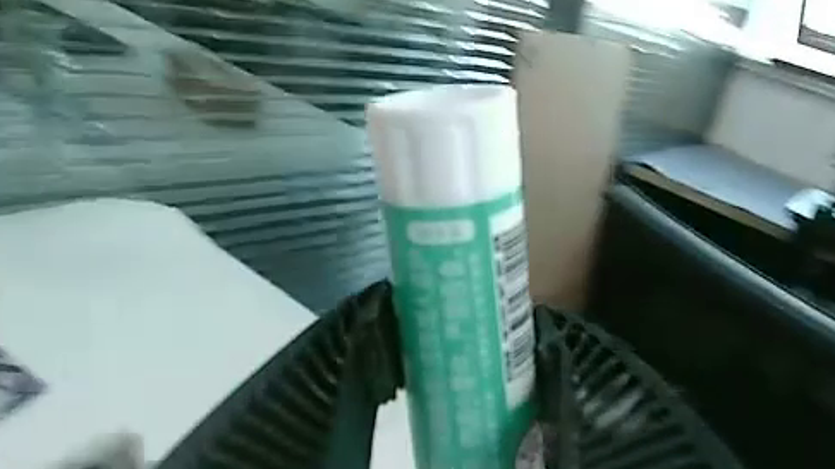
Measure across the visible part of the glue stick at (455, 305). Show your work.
True span ≈ 2.1 cm
Opposite edges: (396, 310), (529, 299)
Span in pixels = sqrt((529 - 396)^2 + (310 - 299)^2) = 133 px
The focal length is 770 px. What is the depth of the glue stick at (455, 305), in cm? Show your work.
Distance = focal length * true span / span in pixels = 770 * 2.1 / 133 = 12.2 cm
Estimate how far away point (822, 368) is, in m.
0.50
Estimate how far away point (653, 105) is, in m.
1.57
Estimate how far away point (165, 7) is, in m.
0.75
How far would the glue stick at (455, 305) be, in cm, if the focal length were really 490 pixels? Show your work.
Distance = focal length * true span / span in pixels = 490 * 2.1 / 133 = 7.7 cm
